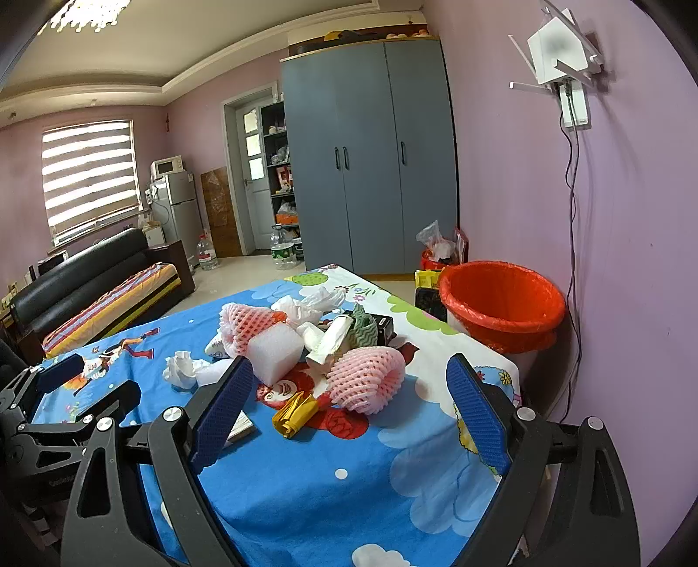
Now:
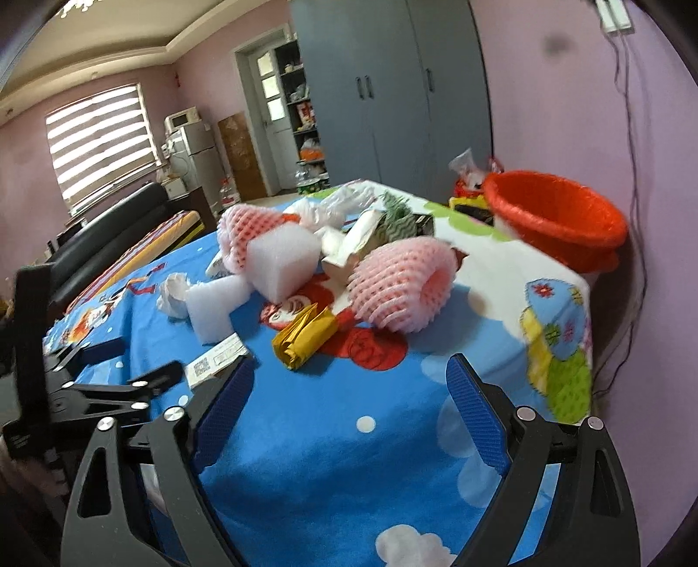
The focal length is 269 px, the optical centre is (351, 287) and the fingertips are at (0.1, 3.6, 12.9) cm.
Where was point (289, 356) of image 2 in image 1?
[285, 429]
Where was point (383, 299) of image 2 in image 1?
[352, 393]
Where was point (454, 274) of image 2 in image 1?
[403, 372]
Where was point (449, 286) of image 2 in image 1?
[400, 380]
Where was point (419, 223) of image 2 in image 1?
[381, 325]
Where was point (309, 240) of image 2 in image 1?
[296, 339]
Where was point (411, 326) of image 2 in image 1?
[371, 410]
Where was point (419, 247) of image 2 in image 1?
[377, 357]
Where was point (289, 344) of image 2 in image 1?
[285, 421]
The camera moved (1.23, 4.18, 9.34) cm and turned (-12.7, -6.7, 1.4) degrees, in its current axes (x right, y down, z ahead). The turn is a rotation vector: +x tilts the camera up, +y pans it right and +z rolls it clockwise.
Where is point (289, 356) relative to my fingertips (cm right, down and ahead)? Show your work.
In image 1: (285, 429)
Lens distortion: too large to triangulate
Estimated depth: about 21.0 cm
Right of the camera: about -5.0 cm
Down from the camera: about 5.6 cm
Offset = (right, down, depth) - fingertips = (-5.0, 5.6, 21.0) - (0.1, 3.6, 12.9) = (-5.1, 2.0, 8.1) cm
Between the fingers? no
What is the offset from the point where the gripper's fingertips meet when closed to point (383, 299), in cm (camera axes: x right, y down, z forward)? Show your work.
In image 1: (352, 393)
Lens distortion: too large to triangulate
Estimated depth: about 19.5 cm
Right of the camera = (x - centre x) * depth / focal length = (383 - 351) * 19.5 / 269 = 2.3 cm
Down from the camera = (y - centre y) * depth / focal length = (299 - 287) * 19.5 / 269 = 0.9 cm
Offset = (right, down, depth) - fingertips = (2.3, 0.9, 19.5) - (0.1, 3.6, 12.9) = (2.2, -2.7, 6.6) cm
Between the fingers? no
